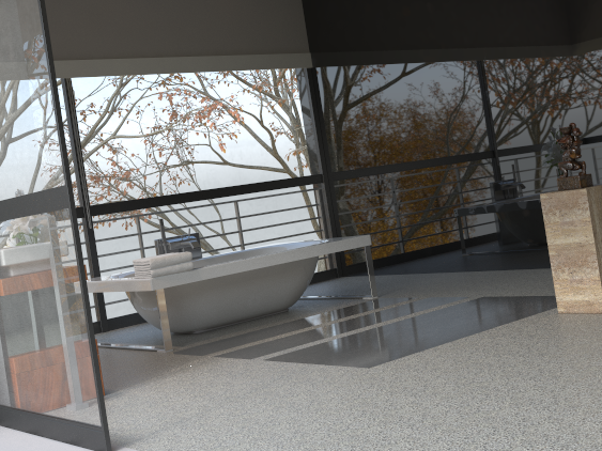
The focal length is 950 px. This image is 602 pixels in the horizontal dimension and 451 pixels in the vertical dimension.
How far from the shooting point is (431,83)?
8.39m

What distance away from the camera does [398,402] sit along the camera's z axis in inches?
154

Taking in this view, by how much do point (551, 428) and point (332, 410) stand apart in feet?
3.49

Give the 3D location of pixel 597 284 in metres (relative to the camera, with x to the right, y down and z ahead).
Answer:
(1.63, 0.33, 5.16)

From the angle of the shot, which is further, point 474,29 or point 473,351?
point 474,29

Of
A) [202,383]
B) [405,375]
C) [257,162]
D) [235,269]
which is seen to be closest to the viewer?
[405,375]

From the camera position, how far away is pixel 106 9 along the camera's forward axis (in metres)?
8.40

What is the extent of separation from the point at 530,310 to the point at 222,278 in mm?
2342

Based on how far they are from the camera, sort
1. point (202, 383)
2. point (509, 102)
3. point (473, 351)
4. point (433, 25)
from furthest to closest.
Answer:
1. point (433, 25)
2. point (509, 102)
3. point (202, 383)
4. point (473, 351)

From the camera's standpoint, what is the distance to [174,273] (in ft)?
21.3

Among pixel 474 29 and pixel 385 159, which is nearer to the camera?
pixel 474 29

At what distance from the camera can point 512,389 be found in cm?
379

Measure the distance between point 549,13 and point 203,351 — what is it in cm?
371

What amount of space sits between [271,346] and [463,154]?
3.10 meters

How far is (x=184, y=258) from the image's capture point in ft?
21.4

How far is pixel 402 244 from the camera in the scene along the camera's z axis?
29.5 ft

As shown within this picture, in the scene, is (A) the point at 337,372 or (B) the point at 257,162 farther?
(B) the point at 257,162

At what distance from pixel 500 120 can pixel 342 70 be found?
6.83 feet

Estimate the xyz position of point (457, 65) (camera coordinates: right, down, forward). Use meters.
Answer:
(1.36, -1.39, 8.12)

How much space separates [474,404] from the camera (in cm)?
366

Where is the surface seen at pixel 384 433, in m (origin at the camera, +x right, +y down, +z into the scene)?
(0.30, 0.75, 3.47)

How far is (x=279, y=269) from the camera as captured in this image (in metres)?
7.28

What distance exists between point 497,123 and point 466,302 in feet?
6.68
